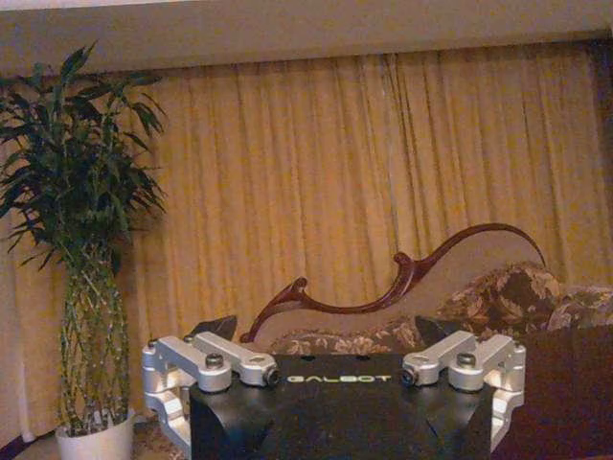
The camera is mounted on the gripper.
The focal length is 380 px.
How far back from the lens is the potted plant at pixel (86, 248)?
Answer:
Approx. 1.79 metres.
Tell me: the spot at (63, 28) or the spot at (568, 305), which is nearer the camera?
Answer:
The spot at (568, 305).
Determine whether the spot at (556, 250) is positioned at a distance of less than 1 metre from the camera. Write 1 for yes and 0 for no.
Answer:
0
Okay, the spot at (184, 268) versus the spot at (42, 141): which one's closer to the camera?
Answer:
The spot at (42, 141).
